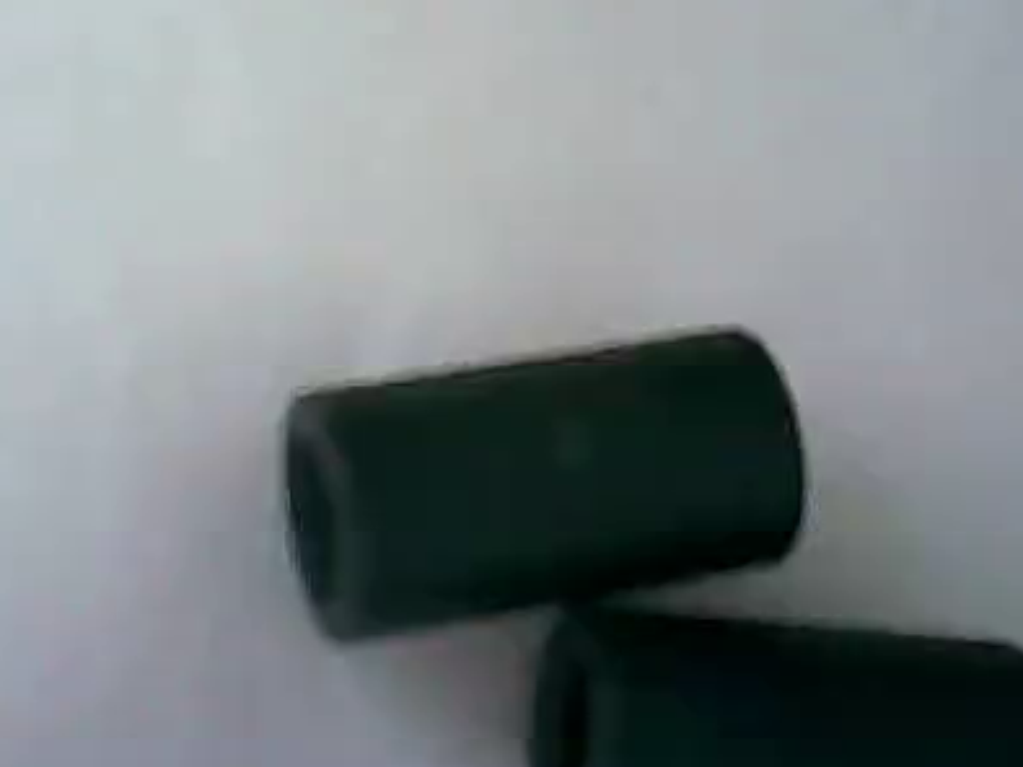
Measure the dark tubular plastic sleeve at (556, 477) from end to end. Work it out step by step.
True span: about 8.8 cm
Opposite edges: (291, 522), (797, 438)
Apparent span = sqrt((797 - 291)^2 + (522 - 438)^2) = 513 px
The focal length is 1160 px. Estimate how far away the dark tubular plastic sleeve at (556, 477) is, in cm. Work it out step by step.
Depth = focal length * true span / apparent span = 1160 * 8.8 / 513 = 19.9 cm
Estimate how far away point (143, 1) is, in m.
0.205
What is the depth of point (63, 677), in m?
0.240
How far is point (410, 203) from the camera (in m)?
0.209
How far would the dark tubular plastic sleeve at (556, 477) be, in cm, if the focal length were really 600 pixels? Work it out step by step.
Depth = focal length * true span / apparent span = 600 * 8.8 / 513 = 10.3 cm
